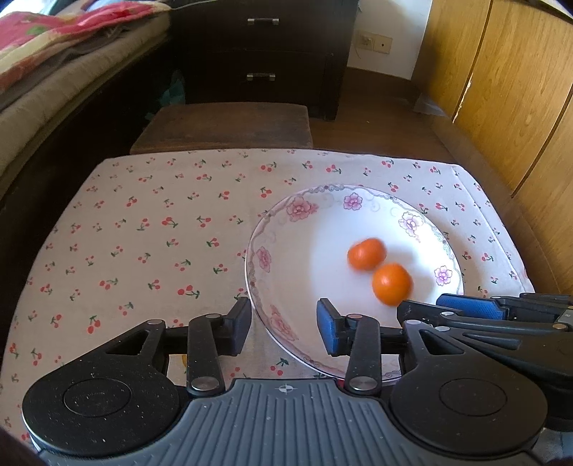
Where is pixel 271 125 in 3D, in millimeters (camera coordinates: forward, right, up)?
(393, -23, 183)

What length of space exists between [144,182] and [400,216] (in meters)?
0.304

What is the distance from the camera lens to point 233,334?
10.5 centimetres

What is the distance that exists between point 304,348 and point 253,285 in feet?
0.188

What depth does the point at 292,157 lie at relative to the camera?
1.107 feet

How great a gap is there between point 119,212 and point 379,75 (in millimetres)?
1302

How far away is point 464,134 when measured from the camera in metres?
0.782

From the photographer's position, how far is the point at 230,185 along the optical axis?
0.308 m

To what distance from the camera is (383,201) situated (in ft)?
0.853

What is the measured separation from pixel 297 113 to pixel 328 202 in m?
0.244

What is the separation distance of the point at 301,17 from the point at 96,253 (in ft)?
2.698

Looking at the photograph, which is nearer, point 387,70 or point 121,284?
point 121,284

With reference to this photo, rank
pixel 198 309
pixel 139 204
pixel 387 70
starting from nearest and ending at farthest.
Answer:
pixel 198 309 < pixel 139 204 < pixel 387 70

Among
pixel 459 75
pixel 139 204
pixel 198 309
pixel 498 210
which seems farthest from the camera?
pixel 459 75

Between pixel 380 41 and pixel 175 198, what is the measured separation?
1255 mm

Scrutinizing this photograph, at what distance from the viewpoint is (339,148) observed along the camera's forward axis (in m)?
0.811

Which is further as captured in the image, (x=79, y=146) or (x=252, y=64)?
(x=252, y=64)

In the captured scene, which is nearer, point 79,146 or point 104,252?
point 104,252

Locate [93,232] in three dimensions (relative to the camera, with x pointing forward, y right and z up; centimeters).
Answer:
(24.4, -21.5, 1.2)

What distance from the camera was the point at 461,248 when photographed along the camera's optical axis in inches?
10.34

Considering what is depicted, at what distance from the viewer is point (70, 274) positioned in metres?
0.207

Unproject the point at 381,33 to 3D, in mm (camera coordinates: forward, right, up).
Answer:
(912, 450, 979)

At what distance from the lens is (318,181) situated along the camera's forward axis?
31.9 cm
